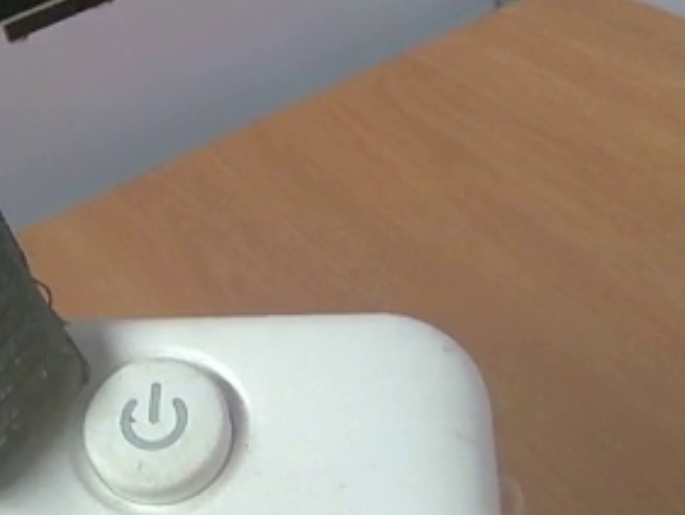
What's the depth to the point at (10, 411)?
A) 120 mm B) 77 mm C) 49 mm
B
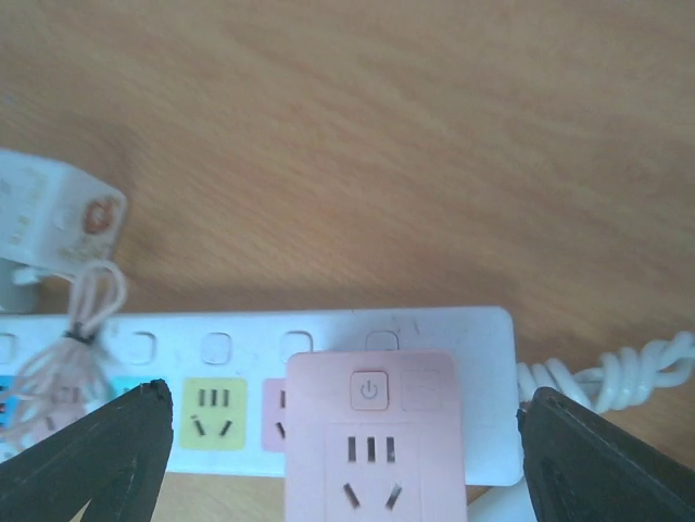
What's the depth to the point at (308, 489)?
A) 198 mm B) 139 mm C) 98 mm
B
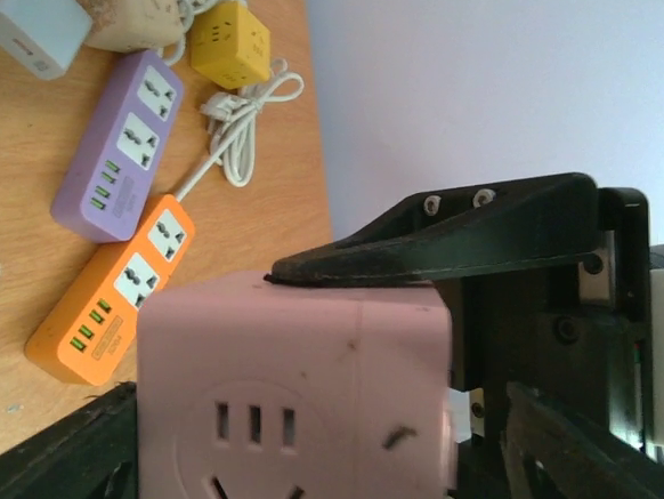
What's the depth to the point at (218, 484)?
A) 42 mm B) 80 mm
B
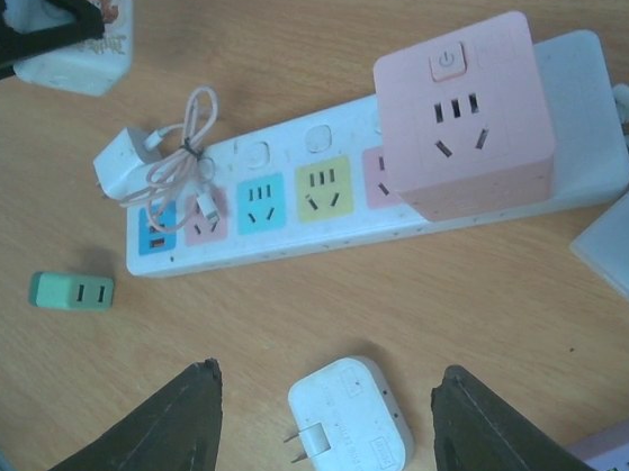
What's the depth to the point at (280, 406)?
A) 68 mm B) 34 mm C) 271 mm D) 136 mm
C
